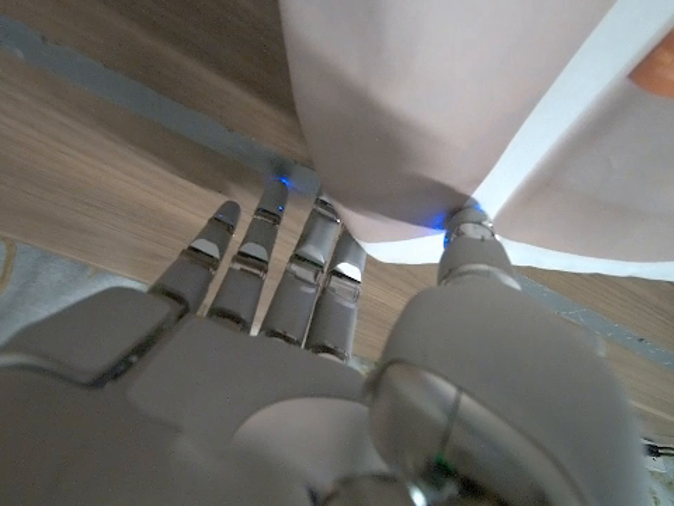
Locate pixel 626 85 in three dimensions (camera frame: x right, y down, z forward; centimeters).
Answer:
(8.2, -4.4, 10.1)

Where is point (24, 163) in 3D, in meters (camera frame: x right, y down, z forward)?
(-0.213, -0.056, 0.191)

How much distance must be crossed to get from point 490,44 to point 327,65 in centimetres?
4.4

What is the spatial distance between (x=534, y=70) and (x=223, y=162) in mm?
143

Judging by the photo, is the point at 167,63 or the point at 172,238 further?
the point at 172,238

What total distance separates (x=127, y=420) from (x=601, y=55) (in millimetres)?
138

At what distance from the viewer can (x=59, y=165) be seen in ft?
0.621

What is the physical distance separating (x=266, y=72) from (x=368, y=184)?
2.45 inches

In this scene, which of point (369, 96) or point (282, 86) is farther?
point (282, 86)

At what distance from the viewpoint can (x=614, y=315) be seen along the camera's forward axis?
10.63 inches

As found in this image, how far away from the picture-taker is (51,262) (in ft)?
1.026

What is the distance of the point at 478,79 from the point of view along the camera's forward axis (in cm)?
9.7

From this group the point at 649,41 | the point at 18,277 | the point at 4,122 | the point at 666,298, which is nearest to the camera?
the point at 649,41

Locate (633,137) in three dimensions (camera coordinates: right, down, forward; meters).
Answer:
(0.096, -0.035, 0.116)

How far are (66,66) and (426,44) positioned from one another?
158mm

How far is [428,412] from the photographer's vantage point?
0.049 m

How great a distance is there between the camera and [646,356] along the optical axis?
0.331 meters

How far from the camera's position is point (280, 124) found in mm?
151

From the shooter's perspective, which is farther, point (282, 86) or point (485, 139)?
point (282, 86)

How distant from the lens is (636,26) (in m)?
0.088

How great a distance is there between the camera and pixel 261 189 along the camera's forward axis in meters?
0.189

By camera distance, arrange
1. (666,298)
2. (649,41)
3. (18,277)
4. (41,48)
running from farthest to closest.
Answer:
(18,277), (666,298), (41,48), (649,41)

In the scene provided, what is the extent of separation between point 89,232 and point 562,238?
0.340m
